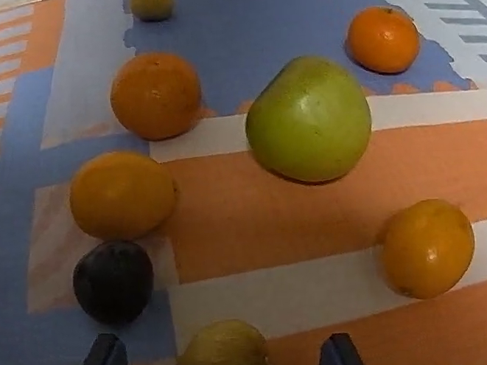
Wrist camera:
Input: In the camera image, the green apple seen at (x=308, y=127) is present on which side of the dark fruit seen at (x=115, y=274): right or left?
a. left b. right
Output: b.
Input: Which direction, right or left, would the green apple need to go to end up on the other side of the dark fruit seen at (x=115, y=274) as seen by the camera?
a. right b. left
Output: b.
